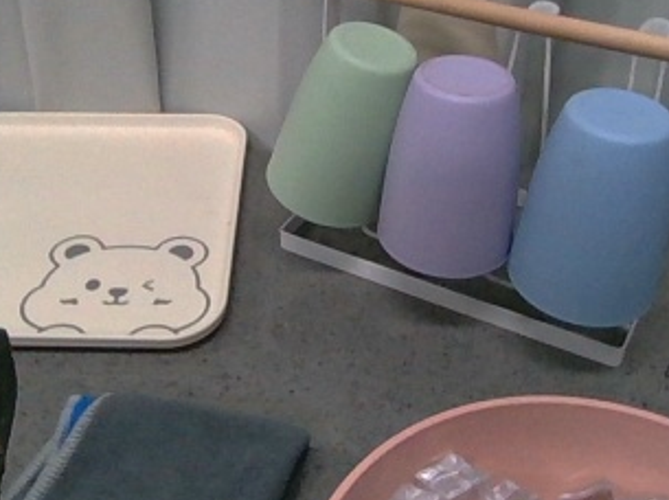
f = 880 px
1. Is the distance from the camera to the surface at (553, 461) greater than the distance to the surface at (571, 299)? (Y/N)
N
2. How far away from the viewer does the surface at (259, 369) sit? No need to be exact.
That's 499 mm.
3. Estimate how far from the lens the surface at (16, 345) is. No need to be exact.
The surface at (16, 345) sits about 504 mm away.
